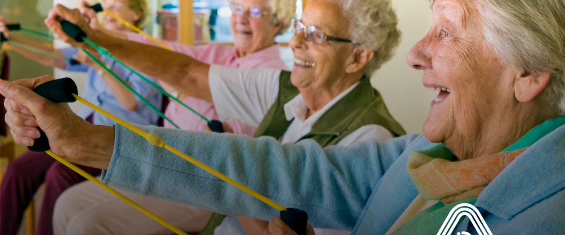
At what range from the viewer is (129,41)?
1250 mm

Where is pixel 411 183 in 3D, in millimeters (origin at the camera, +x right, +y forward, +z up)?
(217, 682, -112)

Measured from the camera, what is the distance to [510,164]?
19.9 inches

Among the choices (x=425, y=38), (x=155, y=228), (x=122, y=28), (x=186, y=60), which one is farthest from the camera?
(x=122, y=28)

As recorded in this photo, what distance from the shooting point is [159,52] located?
51.9 inches

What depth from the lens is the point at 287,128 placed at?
126 cm

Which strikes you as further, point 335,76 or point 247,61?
point 247,61

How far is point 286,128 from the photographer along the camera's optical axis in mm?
1264

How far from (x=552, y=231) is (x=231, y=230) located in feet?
2.26

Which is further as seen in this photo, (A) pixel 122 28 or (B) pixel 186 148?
(A) pixel 122 28

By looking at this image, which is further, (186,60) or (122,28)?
(122,28)

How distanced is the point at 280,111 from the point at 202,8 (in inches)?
56.0

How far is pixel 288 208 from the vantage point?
0.69 metres

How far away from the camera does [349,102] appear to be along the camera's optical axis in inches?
45.6

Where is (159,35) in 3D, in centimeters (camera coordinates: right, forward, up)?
(-78, 254, 51)

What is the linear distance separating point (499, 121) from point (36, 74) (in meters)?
1.95

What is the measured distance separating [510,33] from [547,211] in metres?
0.23

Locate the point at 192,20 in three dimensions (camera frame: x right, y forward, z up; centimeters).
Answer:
(-55, 246, 59)

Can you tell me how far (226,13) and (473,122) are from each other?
2.03 m

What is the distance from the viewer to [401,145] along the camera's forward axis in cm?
81

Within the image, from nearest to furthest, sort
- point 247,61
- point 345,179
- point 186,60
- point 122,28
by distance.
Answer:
point 345,179 < point 186,60 < point 247,61 < point 122,28

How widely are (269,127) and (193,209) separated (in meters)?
0.35

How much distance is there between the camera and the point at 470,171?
0.55 metres
